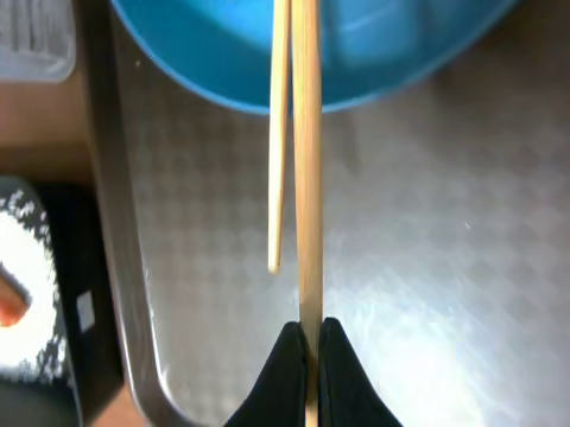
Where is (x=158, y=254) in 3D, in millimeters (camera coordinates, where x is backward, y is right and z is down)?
(-257, -83, 27)

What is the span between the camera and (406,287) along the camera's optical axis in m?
0.198

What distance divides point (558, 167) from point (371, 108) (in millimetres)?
88

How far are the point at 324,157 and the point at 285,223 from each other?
0.043 m

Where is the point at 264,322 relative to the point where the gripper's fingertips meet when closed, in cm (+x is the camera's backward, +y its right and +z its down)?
(-14.0, -1.6, 3.1)

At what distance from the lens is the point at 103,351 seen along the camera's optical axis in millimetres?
276

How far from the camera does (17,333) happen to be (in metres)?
0.327

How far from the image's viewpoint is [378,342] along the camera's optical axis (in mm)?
209

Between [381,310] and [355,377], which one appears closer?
[355,377]

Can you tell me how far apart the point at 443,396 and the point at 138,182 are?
220 mm

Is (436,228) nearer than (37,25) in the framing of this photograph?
Yes

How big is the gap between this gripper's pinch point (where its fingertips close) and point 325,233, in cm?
11.9

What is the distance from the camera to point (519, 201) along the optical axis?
0.172 m

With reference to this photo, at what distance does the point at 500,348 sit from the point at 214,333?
166mm

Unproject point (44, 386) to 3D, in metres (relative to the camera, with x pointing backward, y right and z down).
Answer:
(-0.326, -0.199, 0.143)

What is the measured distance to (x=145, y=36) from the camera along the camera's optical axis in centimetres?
17.6

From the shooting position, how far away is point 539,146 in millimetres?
165

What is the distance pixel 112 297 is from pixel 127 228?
0.058 meters

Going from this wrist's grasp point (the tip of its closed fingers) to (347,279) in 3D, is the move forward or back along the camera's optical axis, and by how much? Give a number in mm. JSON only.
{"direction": "forward", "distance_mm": 115}

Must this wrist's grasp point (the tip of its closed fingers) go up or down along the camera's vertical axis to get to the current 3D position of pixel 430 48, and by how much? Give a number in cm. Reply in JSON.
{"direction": "up", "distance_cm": 10.1}

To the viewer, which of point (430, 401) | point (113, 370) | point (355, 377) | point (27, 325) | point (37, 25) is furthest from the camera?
point (27, 325)

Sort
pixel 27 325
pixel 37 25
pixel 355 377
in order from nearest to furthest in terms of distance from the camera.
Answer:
pixel 355 377, pixel 37 25, pixel 27 325

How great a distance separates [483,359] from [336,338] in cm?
14.9

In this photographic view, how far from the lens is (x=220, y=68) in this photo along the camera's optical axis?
0.182 metres

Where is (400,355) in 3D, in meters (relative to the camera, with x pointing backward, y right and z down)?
(-0.206, 0.063, 0.077)

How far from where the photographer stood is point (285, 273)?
22.3 centimetres

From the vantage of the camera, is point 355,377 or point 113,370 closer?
point 355,377
